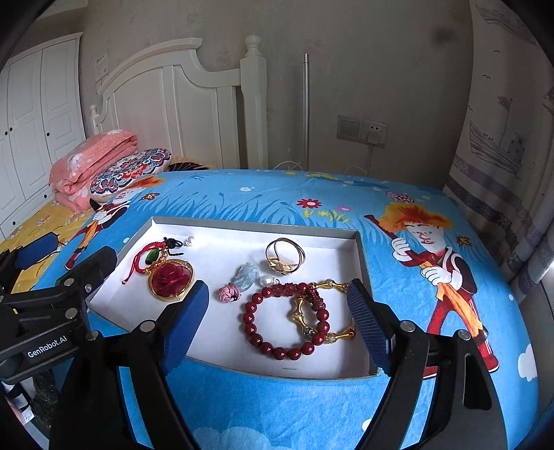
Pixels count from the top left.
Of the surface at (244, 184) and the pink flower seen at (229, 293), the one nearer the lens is the pink flower seen at (229, 293).
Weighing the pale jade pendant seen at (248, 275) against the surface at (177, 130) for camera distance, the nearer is the pale jade pendant seen at (248, 275).
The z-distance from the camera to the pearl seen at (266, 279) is 22cm.
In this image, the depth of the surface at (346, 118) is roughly 64cm.
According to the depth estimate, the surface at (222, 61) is 65cm from the camera.
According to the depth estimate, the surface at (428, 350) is 5cm from the camera.
